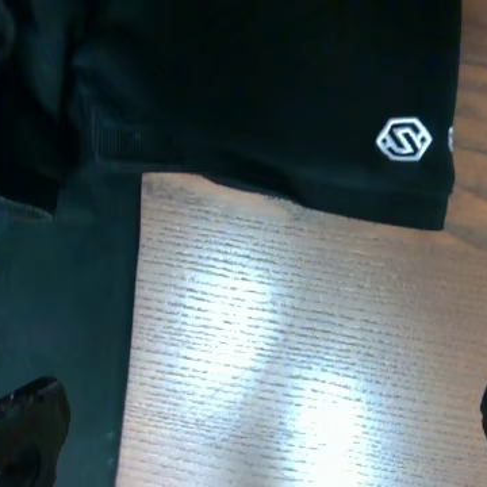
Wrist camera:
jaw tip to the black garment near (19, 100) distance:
0.116 metres
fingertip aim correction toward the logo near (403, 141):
right by 0.048 metres / up by 0.035 metres
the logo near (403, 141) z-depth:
0.163 metres
